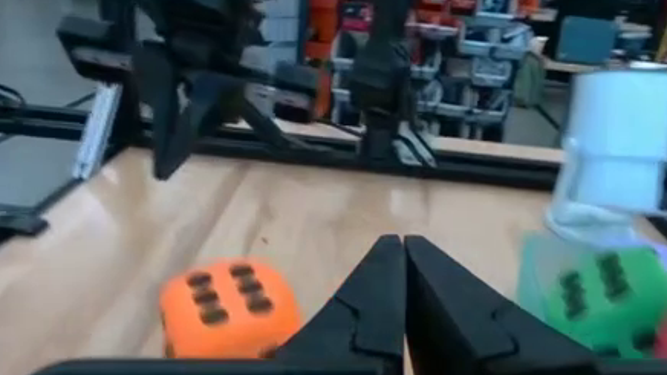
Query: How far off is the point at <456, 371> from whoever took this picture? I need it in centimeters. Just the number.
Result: 6.7
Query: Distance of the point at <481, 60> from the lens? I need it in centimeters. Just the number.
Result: 202.8
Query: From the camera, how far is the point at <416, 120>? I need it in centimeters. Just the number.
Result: 72.5
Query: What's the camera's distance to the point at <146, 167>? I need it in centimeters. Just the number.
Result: 64.7
